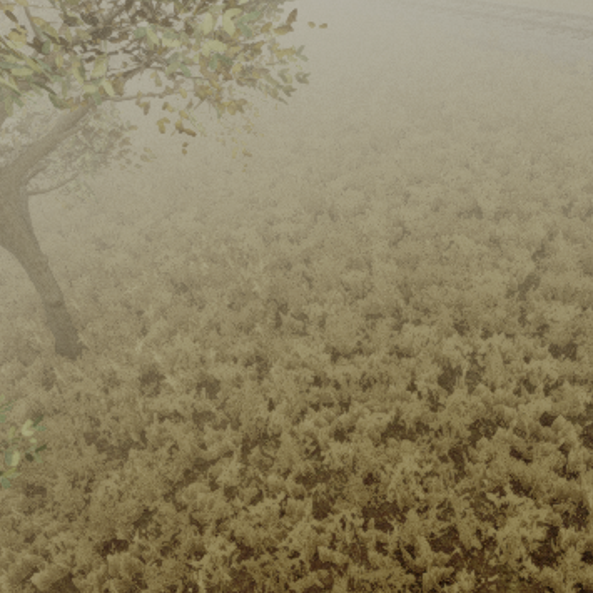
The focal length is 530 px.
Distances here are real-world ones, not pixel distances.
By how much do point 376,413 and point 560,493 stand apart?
238 cm

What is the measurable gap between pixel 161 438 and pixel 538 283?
7.08 m

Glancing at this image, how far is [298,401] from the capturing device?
26.7ft

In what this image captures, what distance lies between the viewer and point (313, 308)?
9602mm

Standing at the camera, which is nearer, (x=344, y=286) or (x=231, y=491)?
(x=231, y=491)

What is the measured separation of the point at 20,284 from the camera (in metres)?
11.6

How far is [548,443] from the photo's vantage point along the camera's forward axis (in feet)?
22.6

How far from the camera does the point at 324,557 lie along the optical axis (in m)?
6.46

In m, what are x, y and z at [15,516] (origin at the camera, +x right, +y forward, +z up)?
(-3.74, 7.32, -2.91)

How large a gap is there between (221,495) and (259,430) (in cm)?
144

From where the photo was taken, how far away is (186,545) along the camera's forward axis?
656 cm

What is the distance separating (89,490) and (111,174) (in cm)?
1070

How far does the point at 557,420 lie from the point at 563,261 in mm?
3703

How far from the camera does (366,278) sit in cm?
1014

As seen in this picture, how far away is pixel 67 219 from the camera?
45.0 ft

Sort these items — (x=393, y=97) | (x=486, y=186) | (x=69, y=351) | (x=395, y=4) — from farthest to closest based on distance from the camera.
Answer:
1. (x=395, y=4)
2. (x=393, y=97)
3. (x=486, y=186)
4. (x=69, y=351)

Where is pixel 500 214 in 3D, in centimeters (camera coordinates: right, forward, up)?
(451, 1172, 184)

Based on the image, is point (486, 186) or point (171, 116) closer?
point (486, 186)

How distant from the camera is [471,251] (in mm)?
10198

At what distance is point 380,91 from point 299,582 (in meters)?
15.9

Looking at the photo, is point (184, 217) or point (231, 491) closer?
point (231, 491)

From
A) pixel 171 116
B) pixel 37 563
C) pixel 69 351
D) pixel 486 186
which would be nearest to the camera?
pixel 37 563

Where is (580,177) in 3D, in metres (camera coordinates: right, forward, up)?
(6.11, 11.33, 2.58)
